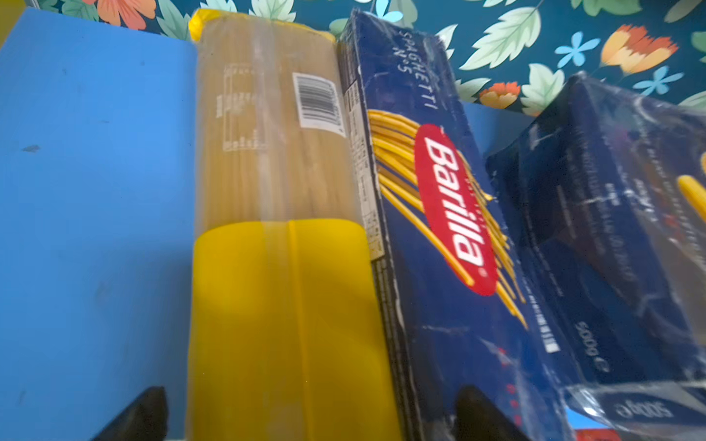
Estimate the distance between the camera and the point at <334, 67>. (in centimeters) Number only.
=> 18.9
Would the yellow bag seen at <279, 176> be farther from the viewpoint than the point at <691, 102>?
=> no
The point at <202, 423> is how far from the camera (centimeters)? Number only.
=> 9.3
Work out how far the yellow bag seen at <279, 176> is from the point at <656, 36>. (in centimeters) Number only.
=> 38.6
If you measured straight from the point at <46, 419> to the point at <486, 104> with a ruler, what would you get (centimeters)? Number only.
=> 42.9
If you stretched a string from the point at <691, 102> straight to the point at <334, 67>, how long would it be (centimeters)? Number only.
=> 40.5
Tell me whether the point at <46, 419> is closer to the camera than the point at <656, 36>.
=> yes
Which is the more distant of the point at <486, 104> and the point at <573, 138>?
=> point at <486, 104>
